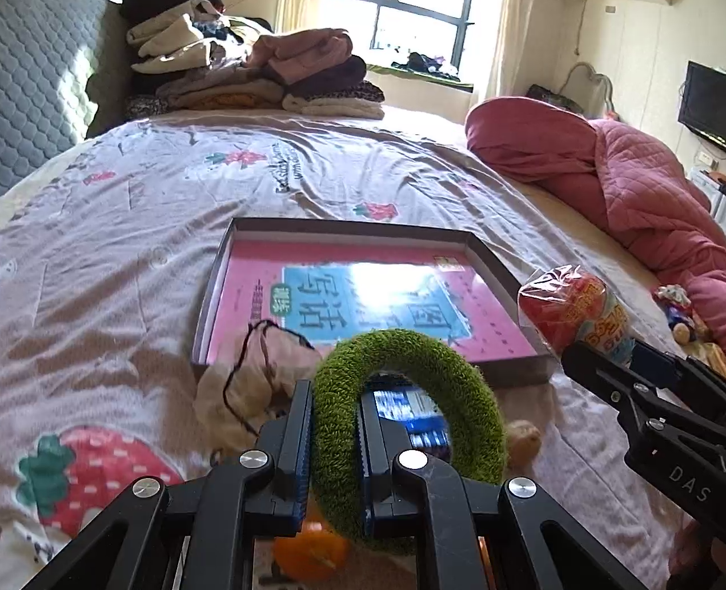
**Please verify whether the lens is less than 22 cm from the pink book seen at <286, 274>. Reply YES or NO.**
NO

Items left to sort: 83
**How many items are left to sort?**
There are 83 items left to sort.

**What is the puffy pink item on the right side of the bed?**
A quilted blanket

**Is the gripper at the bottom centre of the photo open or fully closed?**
It is partly open, with a gap between its two fingers.

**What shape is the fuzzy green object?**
The fuzzy green object is a ring.

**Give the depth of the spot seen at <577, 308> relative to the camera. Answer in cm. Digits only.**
15.2

